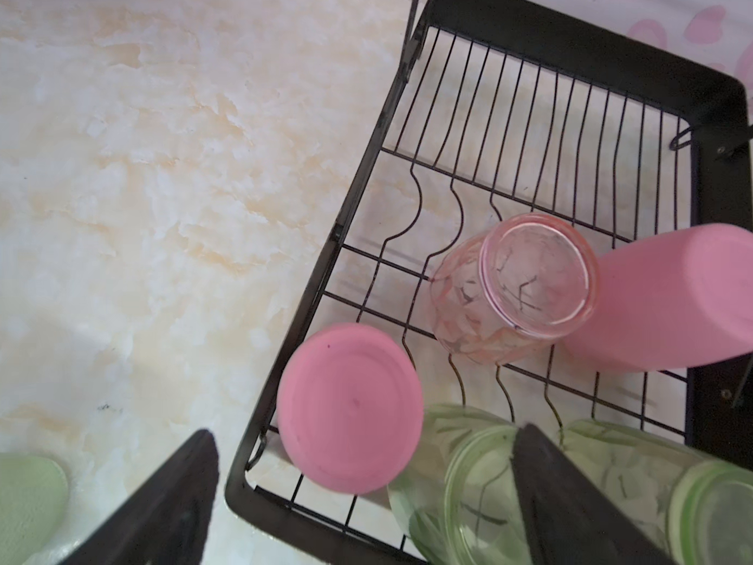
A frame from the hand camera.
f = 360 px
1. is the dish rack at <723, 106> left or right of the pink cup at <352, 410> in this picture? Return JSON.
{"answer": "right"}
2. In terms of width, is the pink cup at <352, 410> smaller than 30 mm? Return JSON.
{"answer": false}
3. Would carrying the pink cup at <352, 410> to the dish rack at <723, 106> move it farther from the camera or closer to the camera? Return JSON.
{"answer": "farther"}
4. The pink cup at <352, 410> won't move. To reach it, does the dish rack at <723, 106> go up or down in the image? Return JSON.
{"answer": "down"}
